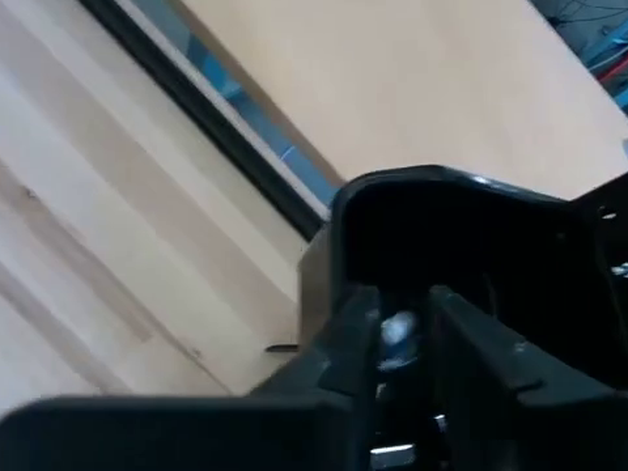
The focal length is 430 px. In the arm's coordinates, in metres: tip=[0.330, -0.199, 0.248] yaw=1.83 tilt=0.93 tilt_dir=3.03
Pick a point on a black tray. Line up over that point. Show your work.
Black tray: at (470, 249)
Going straight down, the gripper lands at: (224, 402)
Error right in the picture ≈ 0.046 m
Error up in the picture ≈ 0.035 m
Picture right, in the arm's axes = (cos(yaw), sin(yaw)) = (cos(1.83), sin(1.83)) = (-0.256, 0.967)
Picture up, in the arm's axes = (-sin(yaw), cos(yaw)) = (-0.967, -0.256)
Move = error right * picture right + error up * picture up = 0.046 * (-0.256, 0.967) + 0.035 * (-0.967, -0.256) = (-0.046, 0.036) m
Target = tip + move = (0.330, -0.199) + (-0.046, 0.036) = (0.284, -0.163) m
Length of the move = sqrt((-0.046)^2 + 0.036^2) = 0.058 m
Already lined up (within 0.02 m)? 0.058 >= 0.02, so no
